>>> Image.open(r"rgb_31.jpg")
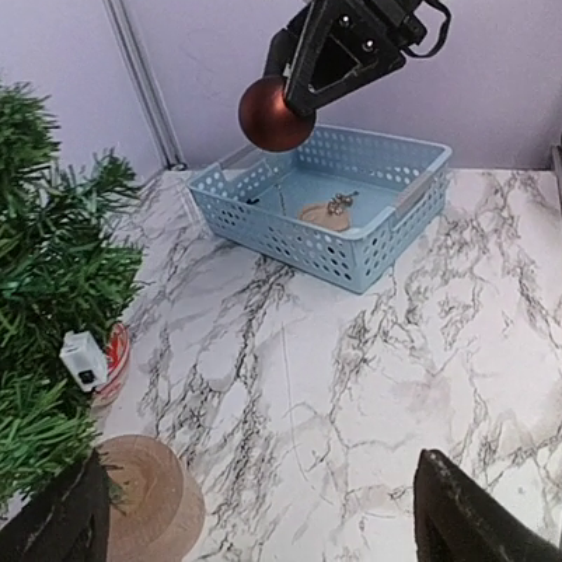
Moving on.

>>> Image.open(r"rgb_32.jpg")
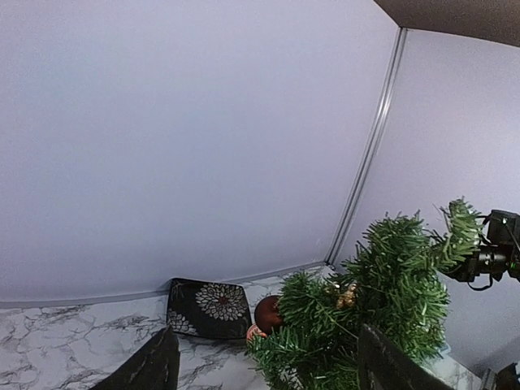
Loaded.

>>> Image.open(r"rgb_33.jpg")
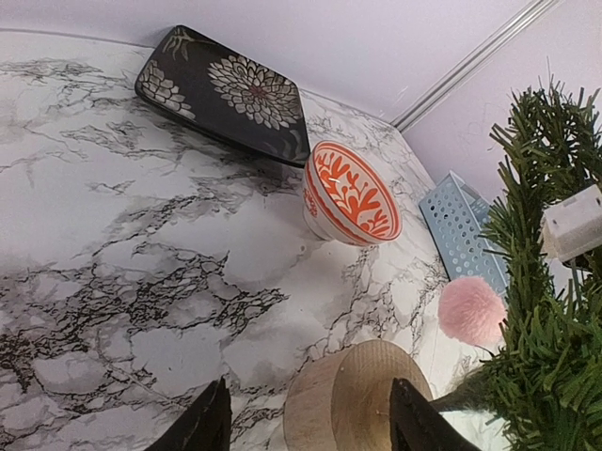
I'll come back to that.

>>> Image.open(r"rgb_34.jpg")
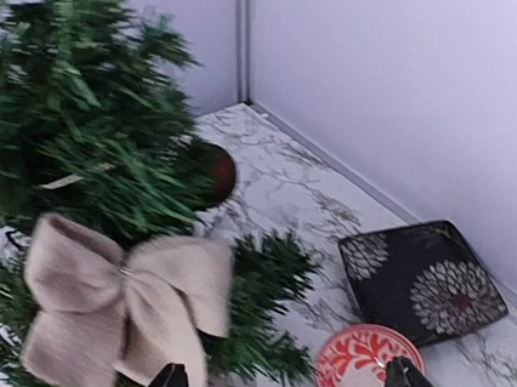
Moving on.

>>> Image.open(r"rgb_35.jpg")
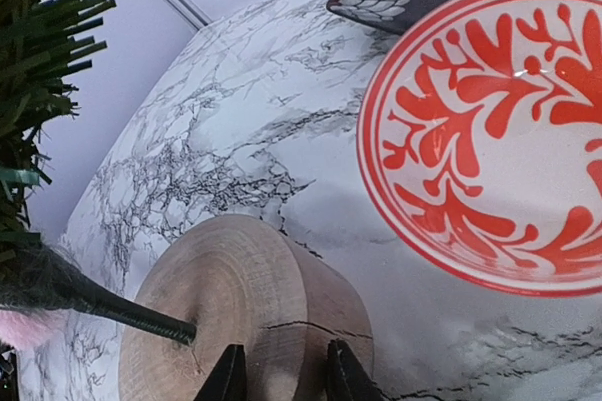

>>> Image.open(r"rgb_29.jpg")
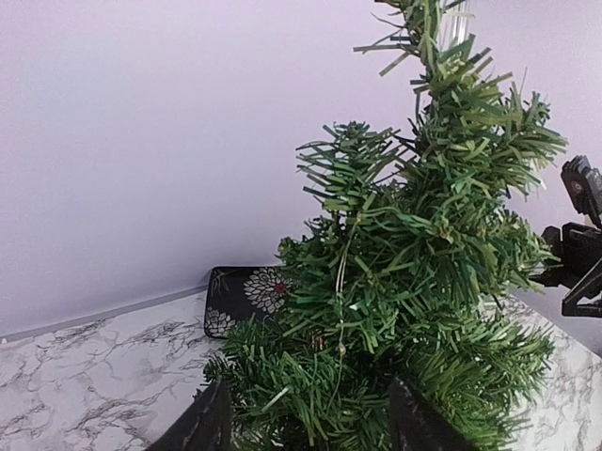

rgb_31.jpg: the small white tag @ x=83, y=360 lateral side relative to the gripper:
left
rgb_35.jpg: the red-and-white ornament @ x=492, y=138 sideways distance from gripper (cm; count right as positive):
8.1
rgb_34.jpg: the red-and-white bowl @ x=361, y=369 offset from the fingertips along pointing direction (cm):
22.5
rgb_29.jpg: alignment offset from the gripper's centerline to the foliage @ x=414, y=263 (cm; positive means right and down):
[3.5, -3.5]
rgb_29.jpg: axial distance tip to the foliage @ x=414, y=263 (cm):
2.6
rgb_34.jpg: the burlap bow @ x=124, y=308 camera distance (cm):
16.7
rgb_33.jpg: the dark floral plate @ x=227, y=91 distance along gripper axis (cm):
31.1
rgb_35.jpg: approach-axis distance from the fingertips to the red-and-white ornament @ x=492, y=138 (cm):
5.1
